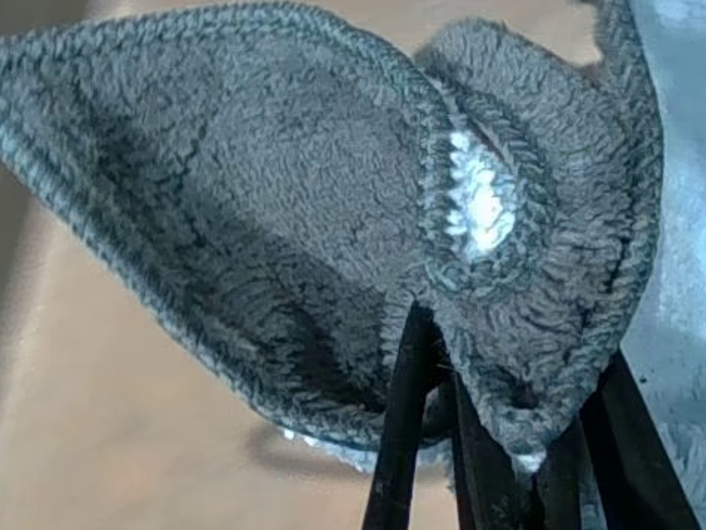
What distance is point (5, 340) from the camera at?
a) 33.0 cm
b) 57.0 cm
a

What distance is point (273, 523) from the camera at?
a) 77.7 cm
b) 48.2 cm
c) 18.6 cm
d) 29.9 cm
d

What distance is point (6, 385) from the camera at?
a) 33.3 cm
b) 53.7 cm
a

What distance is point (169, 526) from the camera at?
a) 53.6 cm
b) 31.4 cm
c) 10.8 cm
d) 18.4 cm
b

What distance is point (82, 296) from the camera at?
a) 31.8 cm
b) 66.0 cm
a

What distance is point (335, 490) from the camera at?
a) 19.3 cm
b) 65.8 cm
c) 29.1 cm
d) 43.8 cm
c

